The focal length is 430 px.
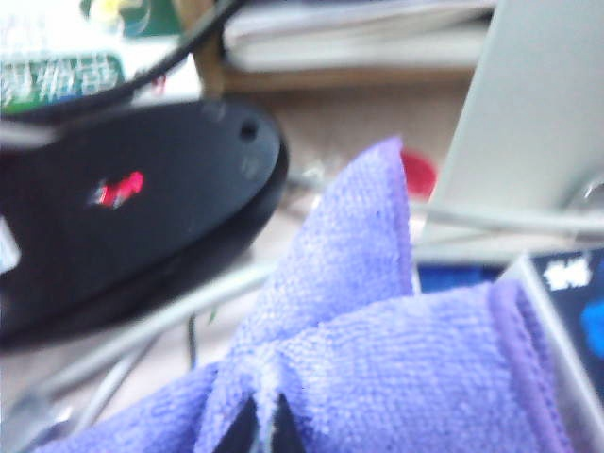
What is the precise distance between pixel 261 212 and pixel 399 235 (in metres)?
0.049

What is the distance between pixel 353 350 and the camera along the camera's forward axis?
3.63 inches

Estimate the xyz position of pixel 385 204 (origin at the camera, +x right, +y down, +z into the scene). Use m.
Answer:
(0.020, -0.006, 0.113)

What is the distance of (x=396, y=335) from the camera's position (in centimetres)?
9.0

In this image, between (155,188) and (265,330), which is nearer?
(265,330)

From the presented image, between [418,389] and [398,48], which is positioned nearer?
[418,389]

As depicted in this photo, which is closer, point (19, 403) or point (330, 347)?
point (330, 347)

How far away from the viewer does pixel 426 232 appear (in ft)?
0.520

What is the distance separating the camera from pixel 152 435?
8.0cm

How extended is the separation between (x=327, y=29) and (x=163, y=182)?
3.38 inches

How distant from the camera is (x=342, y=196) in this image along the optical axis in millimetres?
114

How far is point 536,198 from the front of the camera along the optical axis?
177 mm

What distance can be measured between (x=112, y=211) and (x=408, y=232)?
0.084 m

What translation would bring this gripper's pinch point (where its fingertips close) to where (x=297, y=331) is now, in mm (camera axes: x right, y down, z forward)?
(6, -14, 3)

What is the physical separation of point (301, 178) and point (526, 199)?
0.303ft

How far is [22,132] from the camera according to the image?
129 mm

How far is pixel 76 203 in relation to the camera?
123 mm

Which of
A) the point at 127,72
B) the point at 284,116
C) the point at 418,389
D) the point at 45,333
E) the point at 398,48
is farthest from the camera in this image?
the point at 284,116

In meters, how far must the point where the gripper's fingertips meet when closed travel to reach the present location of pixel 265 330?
0.015

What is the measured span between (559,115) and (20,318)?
17.7 cm

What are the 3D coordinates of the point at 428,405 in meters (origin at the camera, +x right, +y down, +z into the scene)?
(0.023, 0.034, 0.082)

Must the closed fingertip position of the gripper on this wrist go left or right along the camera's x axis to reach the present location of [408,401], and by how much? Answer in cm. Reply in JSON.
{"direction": "right", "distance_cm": 2.8}

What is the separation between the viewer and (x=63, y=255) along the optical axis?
0.384ft

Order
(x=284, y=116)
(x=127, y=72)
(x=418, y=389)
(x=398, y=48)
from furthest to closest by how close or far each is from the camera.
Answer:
1. (x=284, y=116)
2. (x=398, y=48)
3. (x=127, y=72)
4. (x=418, y=389)

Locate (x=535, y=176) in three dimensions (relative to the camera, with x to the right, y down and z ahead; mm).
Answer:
(88, -20, 168)

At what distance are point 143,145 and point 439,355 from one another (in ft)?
0.348
